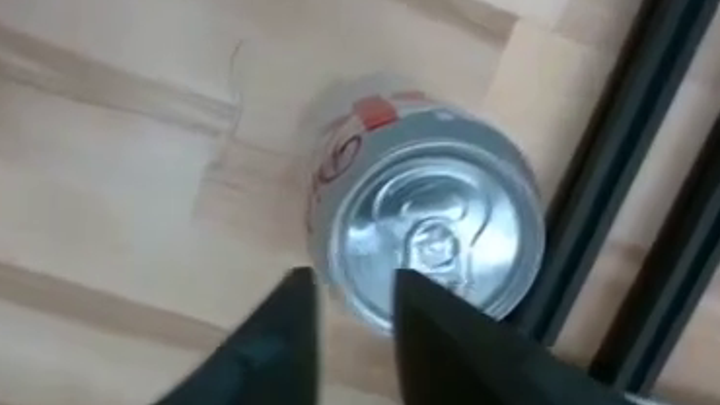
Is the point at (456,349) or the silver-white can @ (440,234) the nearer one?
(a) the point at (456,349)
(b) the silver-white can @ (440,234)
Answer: a
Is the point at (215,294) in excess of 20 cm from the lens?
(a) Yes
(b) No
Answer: a
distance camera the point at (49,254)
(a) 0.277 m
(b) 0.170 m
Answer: a
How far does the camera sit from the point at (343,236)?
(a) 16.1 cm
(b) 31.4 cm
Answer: a
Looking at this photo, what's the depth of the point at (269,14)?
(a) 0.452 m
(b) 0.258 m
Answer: b
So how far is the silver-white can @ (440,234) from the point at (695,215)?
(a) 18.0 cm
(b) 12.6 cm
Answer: a
